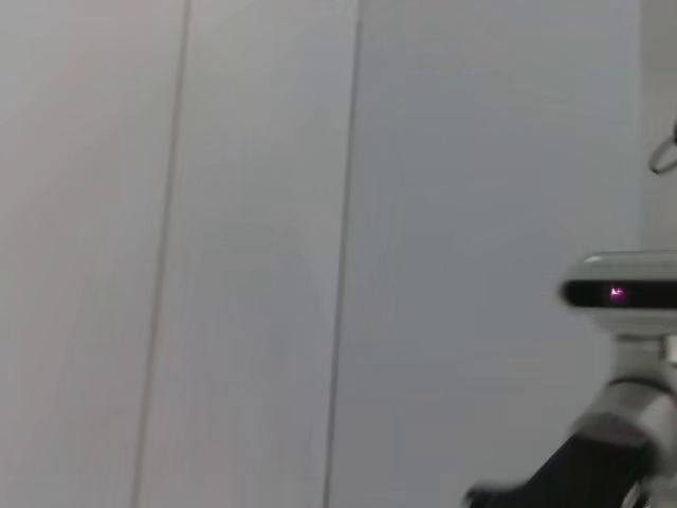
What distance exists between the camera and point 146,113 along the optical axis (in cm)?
54.1

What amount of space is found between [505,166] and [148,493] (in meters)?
0.60

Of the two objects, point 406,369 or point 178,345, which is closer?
point 178,345

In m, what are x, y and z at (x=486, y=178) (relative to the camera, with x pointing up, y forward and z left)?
(0.107, 0.877, -0.210)

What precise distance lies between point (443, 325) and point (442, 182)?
0.20 metres

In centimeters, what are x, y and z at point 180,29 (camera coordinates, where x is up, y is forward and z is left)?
(20.3, 57.8, 13.4)

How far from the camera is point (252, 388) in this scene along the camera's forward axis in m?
0.69

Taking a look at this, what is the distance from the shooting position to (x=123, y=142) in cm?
52.0

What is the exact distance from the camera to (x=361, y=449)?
881mm

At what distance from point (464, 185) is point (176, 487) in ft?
1.76

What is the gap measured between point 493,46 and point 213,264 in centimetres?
52.2

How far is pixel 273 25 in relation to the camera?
70.8cm

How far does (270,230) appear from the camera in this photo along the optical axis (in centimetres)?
71.3

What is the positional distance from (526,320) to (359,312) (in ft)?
0.73

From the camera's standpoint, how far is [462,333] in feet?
2.83

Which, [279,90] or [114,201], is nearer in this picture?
[114,201]

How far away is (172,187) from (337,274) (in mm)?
359

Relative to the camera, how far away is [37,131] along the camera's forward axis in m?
0.46

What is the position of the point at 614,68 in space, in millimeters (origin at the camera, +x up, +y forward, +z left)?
(244, 843, -366)

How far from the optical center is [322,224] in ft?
2.74

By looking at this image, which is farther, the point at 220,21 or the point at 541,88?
the point at 541,88
